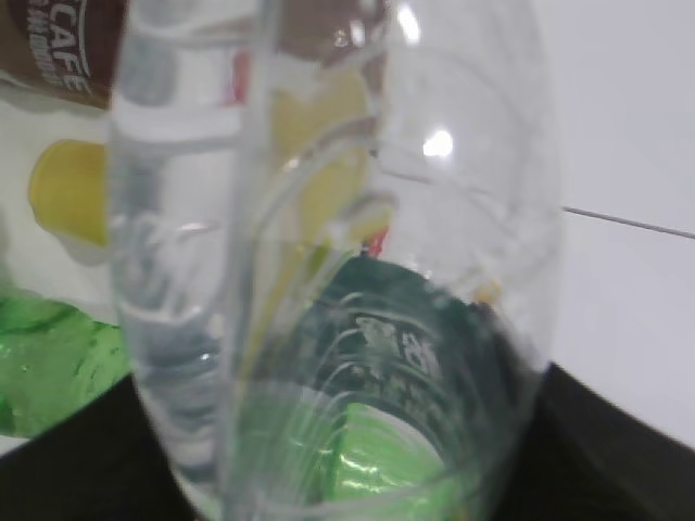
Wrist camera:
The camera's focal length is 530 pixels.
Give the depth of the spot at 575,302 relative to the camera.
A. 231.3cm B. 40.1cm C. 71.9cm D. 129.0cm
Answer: B
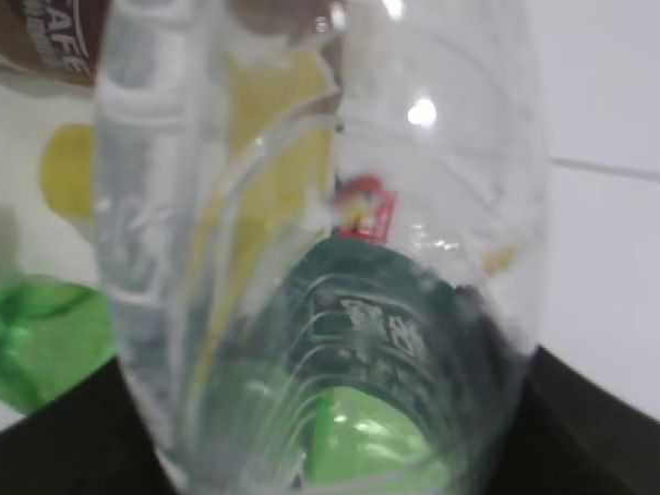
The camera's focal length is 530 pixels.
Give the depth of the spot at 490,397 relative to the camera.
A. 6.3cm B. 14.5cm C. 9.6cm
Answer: C
